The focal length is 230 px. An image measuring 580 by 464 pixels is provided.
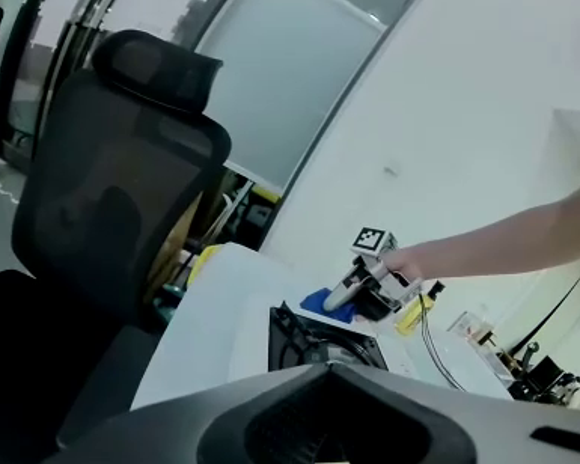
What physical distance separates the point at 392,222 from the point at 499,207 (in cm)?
82.5

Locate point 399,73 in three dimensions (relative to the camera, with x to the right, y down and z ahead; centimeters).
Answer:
(49.9, -78.7, 91.3)

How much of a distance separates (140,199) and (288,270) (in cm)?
41.9

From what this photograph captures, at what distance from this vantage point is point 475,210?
115.8 cm

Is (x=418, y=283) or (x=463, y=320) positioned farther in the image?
(x=463, y=320)

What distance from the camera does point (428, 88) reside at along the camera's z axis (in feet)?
3.053

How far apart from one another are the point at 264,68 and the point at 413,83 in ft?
2.717

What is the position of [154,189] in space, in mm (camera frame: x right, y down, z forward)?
(-305, -99, 487)

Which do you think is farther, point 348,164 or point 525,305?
point 525,305

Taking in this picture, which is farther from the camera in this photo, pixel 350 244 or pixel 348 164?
pixel 350 244

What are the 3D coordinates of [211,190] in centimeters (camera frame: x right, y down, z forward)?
(-58.9, -31.3, 170.3)

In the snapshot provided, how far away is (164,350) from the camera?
0.911 ft

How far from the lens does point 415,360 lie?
20.07 inches

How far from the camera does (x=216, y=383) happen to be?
0.873 feet

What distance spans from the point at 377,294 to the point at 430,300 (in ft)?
1.129

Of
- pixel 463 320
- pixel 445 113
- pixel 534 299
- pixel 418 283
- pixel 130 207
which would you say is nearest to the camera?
pixel 418 283

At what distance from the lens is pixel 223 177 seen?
5.525 ft

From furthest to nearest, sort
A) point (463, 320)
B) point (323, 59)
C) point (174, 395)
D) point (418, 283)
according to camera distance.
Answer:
point (323, 59) > point (463, 320) > point (418, 283) > point (174, 395)

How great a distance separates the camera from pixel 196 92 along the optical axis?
18.42 inches

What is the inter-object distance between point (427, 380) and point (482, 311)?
355mm

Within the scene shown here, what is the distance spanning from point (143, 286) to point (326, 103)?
1.298 metres

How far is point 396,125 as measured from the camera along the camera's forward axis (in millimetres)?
1010

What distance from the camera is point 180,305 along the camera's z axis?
0.364m
